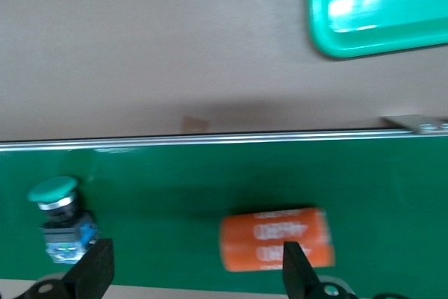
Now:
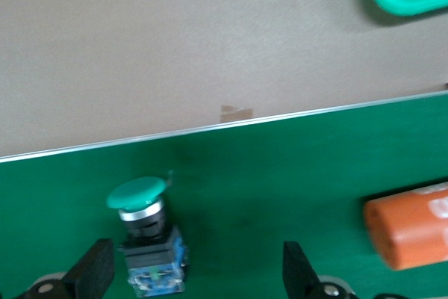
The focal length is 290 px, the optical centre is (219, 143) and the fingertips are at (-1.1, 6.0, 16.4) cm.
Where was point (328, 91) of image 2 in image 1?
[276, 114]
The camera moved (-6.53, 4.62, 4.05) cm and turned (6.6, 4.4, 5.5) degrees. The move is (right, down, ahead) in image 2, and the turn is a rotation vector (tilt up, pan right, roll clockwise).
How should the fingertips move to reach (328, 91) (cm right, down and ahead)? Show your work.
Same point in image 1: (276, 114)
Lens distortion: small
Corrected for the turn = (276, 114) rotated by (-6.6, -4.4, -5.5) degrees = (252, 143)
Shift in x = 252 - 328 = -76 px
Pixels from centre = 252 - 219 = 33 px
Depth = (focal length · move right - pixels from centre · move ahead) / shift = (290 · (-6.53) - 33 · 4.05) / (-76) = (-1893.7 - 133.65) / (-76) = -2027.35 / (-76) = 26.7 cm
Right of the camera = (x - centre x) · depth / focal length = (328 - 219) · 26.7 / 290 = 10.0 cm
Down from the camera = (y - centre y) · depth / focal length = (91 - 143) · 26.7 / 290 = -4.8 cm
From the fingertips = (right, down, depth) - fingertips = (10.0, -4.8, 26.7) - (-1.1, 6.0, 16.4) = (11.1, -10.8, 10.3) cm
Between the fingers? no
